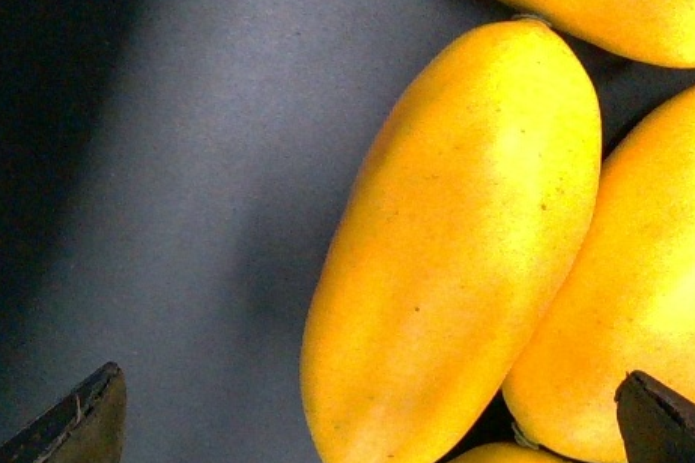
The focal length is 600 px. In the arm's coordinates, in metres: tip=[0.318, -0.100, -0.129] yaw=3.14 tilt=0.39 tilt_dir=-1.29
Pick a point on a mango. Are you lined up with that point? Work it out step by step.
Mango: at (456, 250)
Going straight down, the gripper lands at: (374, 340)
Error right in the image: about 0.016 m
Error up in the image: about 0.021 m
Image right, in the arm's axes = (cos(yaw), sin(yaw)) = (cos(3.14), sin(3.14)) = (-1.000, 0.002)
Image up, in the arm's axes = (-sin(yaw), cos(yaw)) = (-0.002, -1.000)
Move = error right * image right + error up * image up = 0.016 * (-1.000, 0.002) + 0.021 * (-0.002, -1.000) = (-0.016, -0.021) m
Goal = tip + move = (0.318, -0.100) + (-0.016, -0.021) = (0.302, -0.121) m
Distance to move = sqrt((-0.016)^2 + (-0.021)^2) = 0.026 m
Lined up (within 0.02 m)? 0.026 >= 0.02, so no
